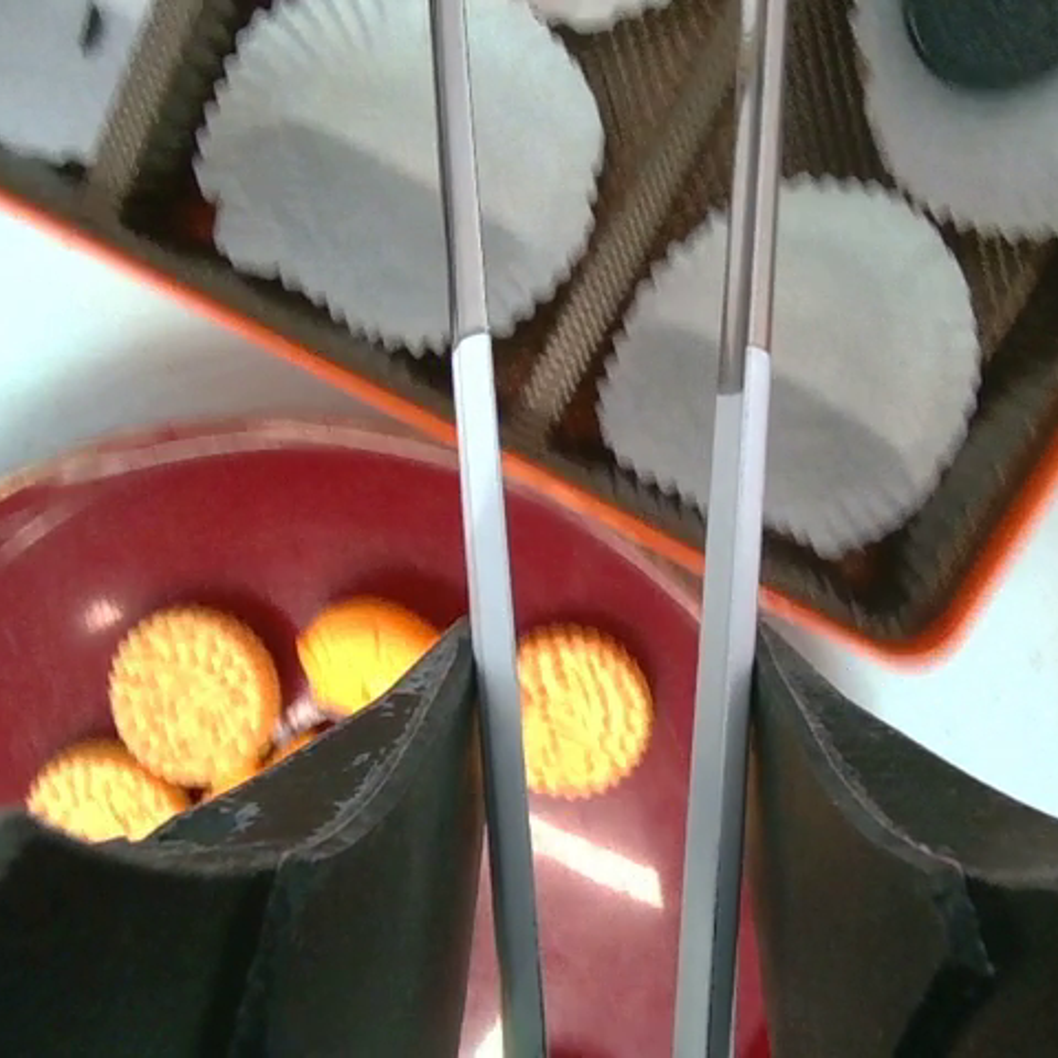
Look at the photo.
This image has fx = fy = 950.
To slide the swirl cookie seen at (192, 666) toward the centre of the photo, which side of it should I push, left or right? left
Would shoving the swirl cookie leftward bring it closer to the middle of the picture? no
